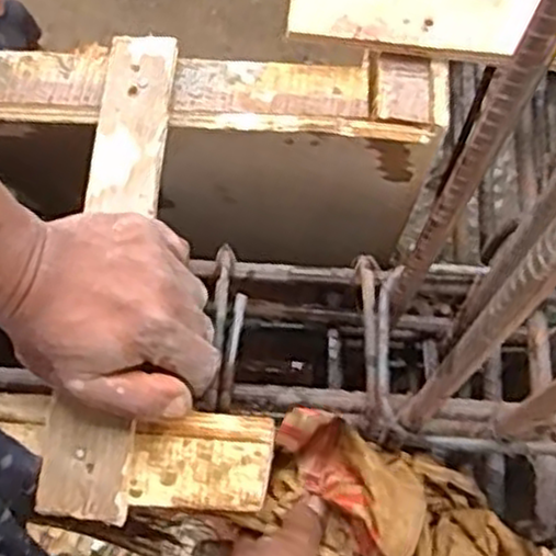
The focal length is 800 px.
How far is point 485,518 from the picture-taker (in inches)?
20.28

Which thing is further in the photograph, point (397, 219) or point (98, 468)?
point (397, 219)

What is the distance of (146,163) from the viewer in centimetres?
47.6

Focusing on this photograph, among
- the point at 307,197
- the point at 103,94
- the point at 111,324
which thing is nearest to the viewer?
the point at 111,324

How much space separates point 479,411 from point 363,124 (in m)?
0.19

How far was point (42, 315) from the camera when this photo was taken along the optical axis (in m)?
0.40

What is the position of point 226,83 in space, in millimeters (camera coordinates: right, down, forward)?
(-33, -125, 508)

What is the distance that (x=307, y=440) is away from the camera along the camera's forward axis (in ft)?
1.76

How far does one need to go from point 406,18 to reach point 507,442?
26.9 centimetres

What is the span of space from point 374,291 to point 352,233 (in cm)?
14.7

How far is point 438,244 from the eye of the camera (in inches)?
16.11

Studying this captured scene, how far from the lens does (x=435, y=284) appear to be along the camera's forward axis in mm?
528

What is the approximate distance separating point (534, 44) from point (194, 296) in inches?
9.78

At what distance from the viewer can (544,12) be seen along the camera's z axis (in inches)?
9.61

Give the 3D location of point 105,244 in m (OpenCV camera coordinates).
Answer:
(-0.091, -0.018, 0.425)

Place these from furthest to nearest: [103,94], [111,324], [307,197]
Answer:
[307,197], [103,94], [111,324]

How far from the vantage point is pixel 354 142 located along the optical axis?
0.51 meters

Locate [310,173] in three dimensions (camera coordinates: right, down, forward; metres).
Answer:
(0.023, -0.073, 0.554)

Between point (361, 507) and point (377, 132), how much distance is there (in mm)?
231

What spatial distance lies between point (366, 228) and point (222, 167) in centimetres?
15.0

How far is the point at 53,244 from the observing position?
0.42m

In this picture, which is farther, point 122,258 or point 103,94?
point 103,94

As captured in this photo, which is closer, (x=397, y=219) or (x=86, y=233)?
(x=86, y=233)
